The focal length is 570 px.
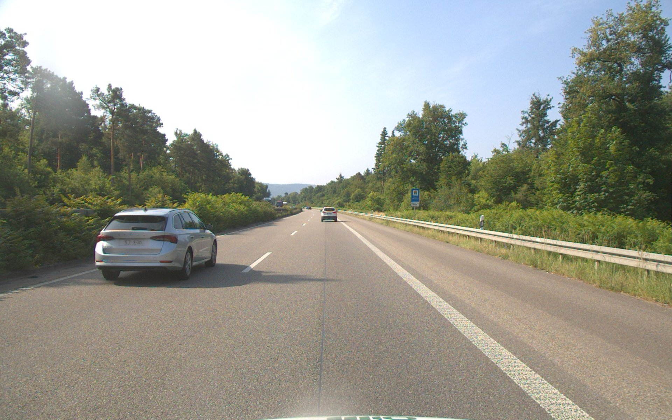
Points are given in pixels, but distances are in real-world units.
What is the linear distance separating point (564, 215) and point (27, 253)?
51.8 feet

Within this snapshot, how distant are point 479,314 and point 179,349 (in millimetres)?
4278

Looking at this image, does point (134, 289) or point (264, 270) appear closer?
point (134, 289)

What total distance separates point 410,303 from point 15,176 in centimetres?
6422

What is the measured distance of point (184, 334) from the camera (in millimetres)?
6853

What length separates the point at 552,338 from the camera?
6783 mm

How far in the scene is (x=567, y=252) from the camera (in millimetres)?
15713

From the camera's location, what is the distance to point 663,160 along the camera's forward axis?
4657 cm

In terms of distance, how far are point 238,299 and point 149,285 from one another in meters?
2.62

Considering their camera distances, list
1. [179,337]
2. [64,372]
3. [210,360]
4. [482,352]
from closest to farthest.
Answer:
[64,372] → [210,360] → [482,352] → [179,337]

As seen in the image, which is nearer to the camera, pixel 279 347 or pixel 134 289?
pixel 279 347

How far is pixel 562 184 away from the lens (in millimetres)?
22328

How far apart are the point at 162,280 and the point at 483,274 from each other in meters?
7.22

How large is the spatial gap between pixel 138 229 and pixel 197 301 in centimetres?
158

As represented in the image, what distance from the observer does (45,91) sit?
222 ft

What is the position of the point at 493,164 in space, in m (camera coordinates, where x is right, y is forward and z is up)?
(20.95, 78.05, 5.57)

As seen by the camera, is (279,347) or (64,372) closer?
(64,372)

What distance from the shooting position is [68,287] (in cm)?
999

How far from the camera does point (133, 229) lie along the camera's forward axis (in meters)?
9.49

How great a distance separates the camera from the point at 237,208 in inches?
1687

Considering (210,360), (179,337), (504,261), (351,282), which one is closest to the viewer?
(210,360)

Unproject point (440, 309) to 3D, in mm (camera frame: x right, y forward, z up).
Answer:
(1515, 8625, -1492)

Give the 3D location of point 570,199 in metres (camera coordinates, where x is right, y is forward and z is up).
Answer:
(8.61, 21.25, 0.27)
